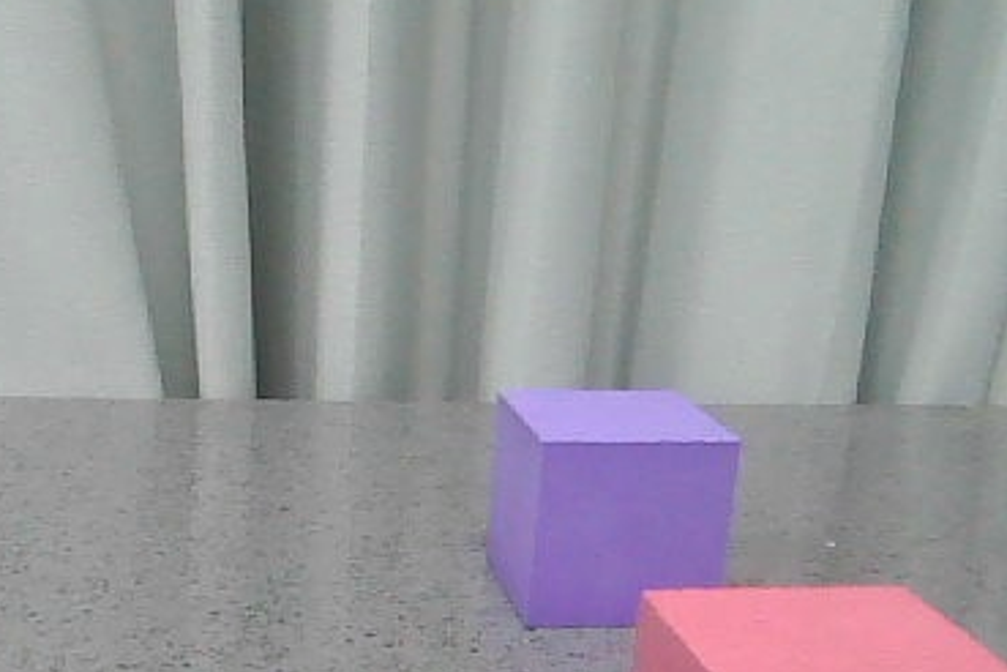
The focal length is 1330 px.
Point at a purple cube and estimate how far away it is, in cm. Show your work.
Location: (612, 476)
Endpoints: (493, 505), (733, 511)
Apparent span = sqrt((733 - 493)^2 + (511 - 505)^2) = 240 px
True span: about 7.7 cm
Depth = focal length * true span / apparent span = 1330 * 7.7 / 240 = 42.7 cm
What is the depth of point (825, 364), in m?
0.673
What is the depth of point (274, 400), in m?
0.680
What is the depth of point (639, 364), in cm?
70.0
